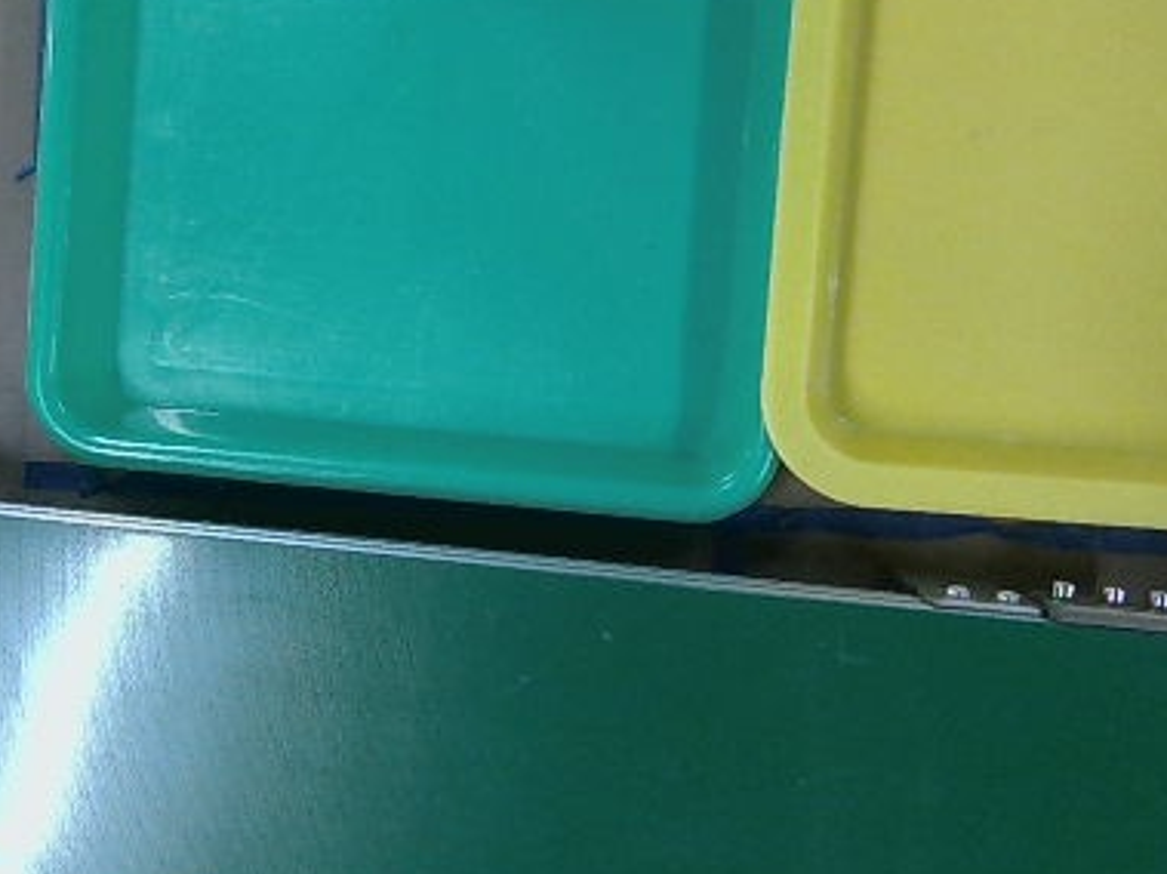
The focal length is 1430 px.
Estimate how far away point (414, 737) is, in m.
0.432
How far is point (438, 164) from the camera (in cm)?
48.6
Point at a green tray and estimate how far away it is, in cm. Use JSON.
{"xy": [423, 7], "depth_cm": 48.2}
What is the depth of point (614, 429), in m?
0.490
